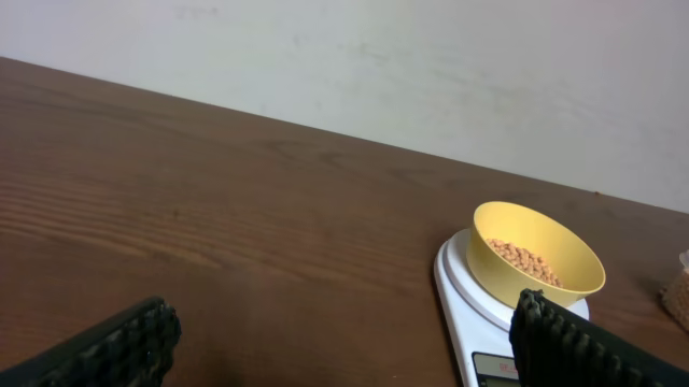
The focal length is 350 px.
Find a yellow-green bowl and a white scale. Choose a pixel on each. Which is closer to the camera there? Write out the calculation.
Yellow-green bowl: pixel (506, 221), depth ≈ 37.0 cm
White scale: pixel (477, 315), depth ≈ 30.3 cm
Comparison: 30.3 < 37.0
Closer to the camera: white scale
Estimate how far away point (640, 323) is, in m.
0.396
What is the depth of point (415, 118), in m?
0.612
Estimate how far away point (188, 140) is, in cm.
46.9
